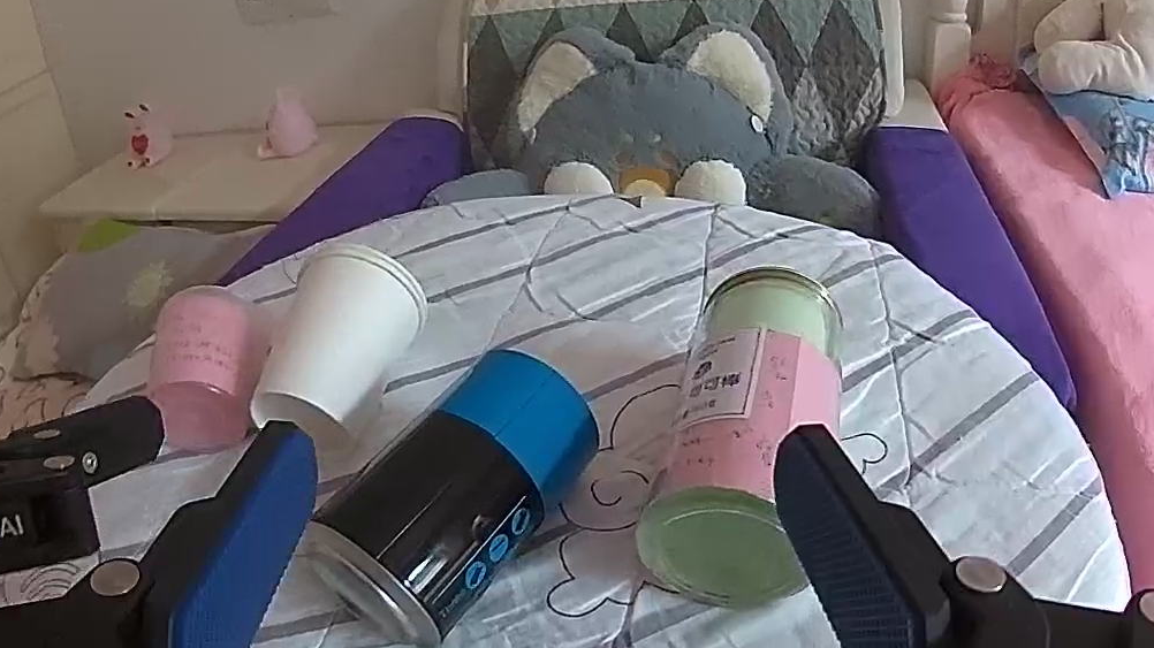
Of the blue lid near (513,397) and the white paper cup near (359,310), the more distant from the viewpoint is the white paper cup.
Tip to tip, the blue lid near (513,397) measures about 59 mm.
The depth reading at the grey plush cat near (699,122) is 922 mm.
